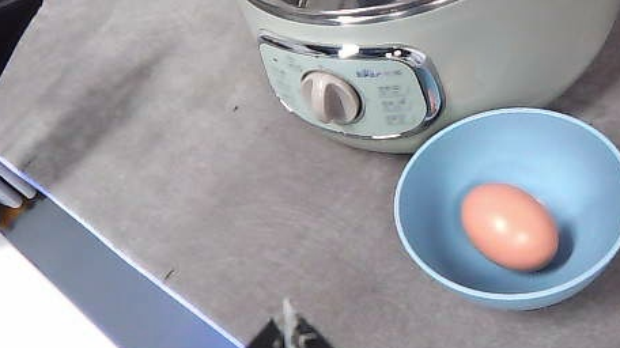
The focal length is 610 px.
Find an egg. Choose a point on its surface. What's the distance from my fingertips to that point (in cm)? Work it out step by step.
Where the fingertips would meet: at (289, 332), depth ~ 13.4 cm
Egg: at (511, 227), depth ~ 33.3 cm
Ahead = object depth - fingertip depth = 33.3 - 13.4 = 19.9 cm
Right of the fingertips ~ 12.0 cm
Down from the fingertips ~ -1.9 cm
Straight-line distance = sqrt(ahead**2 + right**2 + down**2) = sqrt(19.9**2 + 12.0**2 + (-1.9)**2) = 23.3 cm
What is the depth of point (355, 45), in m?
0.333
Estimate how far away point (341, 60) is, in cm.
34.0
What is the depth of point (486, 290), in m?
0.343
